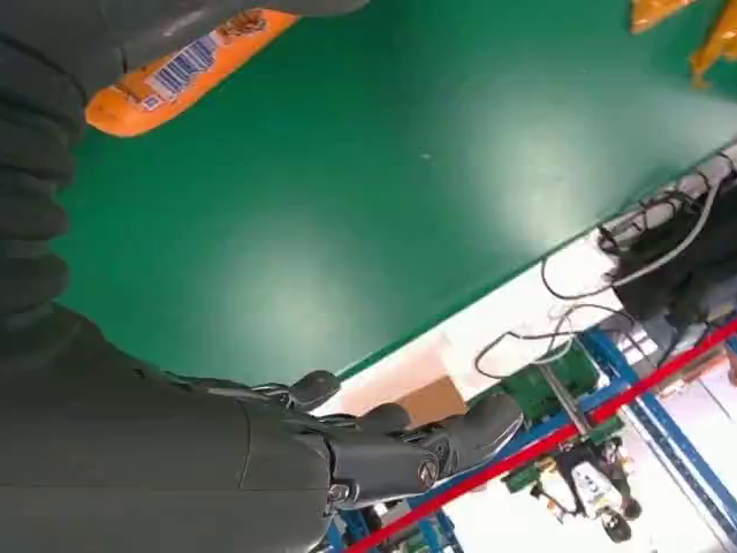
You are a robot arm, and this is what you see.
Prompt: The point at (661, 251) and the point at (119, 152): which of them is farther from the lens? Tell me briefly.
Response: I'd go with the point at (661, 251).

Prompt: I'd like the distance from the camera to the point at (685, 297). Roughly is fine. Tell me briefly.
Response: Roughly 78 centimetres from the viewpoint.

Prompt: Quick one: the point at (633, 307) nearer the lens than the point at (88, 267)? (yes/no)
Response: No.

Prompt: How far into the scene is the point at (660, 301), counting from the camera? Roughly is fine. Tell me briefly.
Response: 80 centimetres.

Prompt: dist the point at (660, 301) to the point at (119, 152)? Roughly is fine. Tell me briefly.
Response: 82 centimetres

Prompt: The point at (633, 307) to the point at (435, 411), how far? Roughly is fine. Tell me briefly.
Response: Around 40 centimetres.

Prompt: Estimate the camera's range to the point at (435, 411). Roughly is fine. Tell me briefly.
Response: 90 centimetres or so.

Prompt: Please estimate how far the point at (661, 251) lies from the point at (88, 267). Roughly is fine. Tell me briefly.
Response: Approximately 75 centimetres.

